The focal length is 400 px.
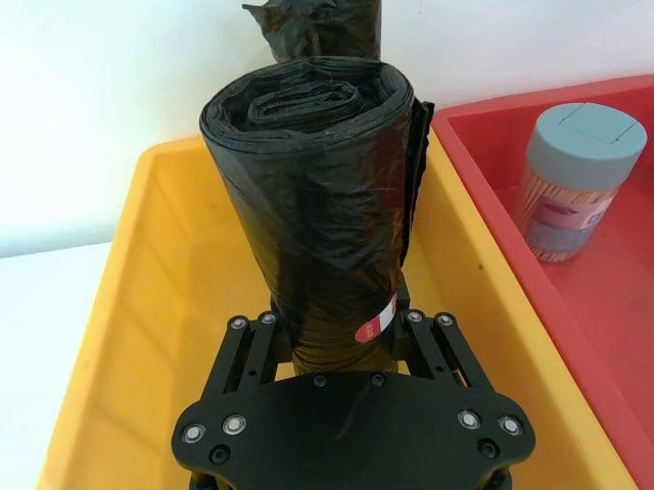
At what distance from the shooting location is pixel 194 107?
24.8 cm

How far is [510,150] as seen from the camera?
269 millimetres

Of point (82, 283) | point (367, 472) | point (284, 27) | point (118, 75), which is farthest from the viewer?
point (82, 283)

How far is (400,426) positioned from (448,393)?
1.8 cm

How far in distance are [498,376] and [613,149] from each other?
4.84 inches

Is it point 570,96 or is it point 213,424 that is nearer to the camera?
point 213,424

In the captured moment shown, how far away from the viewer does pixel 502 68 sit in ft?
0.814

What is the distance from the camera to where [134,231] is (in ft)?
0.670

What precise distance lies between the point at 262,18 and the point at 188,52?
84 millimetres

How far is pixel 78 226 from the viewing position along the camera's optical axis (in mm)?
304

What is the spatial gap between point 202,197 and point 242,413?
0.674ft

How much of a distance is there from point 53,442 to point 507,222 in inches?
7.81

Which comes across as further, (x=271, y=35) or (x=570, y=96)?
(x=570, y=96)

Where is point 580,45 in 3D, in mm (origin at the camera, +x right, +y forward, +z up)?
(159, 248, 125)

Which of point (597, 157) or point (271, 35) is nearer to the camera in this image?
point (271, 35)

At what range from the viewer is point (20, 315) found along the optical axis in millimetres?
267

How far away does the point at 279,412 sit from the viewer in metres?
0.101

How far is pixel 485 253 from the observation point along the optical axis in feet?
0.568

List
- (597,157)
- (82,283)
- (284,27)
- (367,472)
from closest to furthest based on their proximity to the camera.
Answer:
(367,472)
(284,27)
(597,157)
(82,283)

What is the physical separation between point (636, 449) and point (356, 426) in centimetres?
9.0

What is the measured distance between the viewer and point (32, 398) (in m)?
0.228

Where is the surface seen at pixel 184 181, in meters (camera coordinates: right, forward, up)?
(-0.094, 0.266, 0.043)

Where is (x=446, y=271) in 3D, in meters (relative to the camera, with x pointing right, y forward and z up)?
(0.067, 0.223, -0.014)
